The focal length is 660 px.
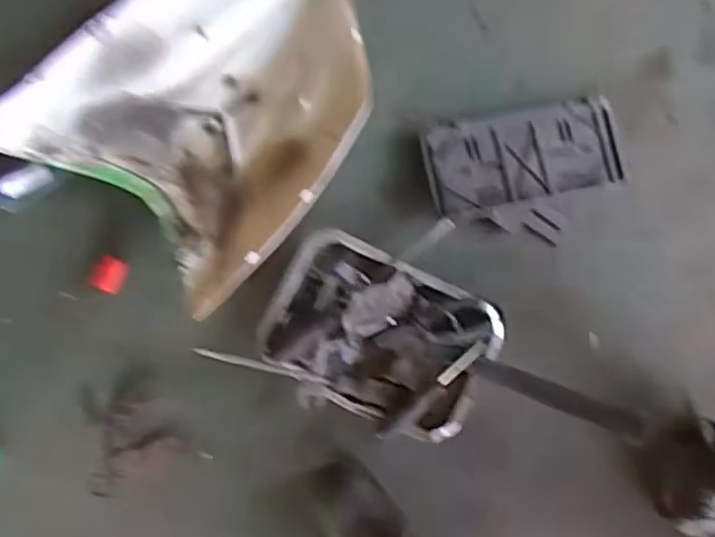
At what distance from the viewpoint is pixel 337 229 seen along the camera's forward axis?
911 millimetres

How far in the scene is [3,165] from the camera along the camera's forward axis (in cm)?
89.9

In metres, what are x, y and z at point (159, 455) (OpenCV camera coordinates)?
(-0.281, 0.263, 0.945)

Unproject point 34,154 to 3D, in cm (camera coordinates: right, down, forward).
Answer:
(-42.3, -14.9, 83.8)

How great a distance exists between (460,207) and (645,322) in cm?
31.8

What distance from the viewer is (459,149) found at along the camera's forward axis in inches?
36.59

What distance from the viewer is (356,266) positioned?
0.925 meters

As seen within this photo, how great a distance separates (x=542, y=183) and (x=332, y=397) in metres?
0.421

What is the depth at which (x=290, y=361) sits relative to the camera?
92.7 centimetres

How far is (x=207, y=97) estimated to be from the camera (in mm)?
917

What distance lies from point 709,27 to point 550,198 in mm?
345

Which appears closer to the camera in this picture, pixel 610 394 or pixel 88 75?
pixel 88 75

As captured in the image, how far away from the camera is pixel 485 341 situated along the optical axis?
3.052ft

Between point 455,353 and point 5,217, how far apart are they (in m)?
0.658

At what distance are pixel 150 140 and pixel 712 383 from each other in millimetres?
865

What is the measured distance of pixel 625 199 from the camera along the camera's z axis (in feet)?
3.160

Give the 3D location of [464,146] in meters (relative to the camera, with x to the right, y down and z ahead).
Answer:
(0.150, -0.173, 0.931)

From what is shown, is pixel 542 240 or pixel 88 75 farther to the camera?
pixel 542 240

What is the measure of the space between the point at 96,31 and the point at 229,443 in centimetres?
60.8

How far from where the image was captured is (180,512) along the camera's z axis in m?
0.963
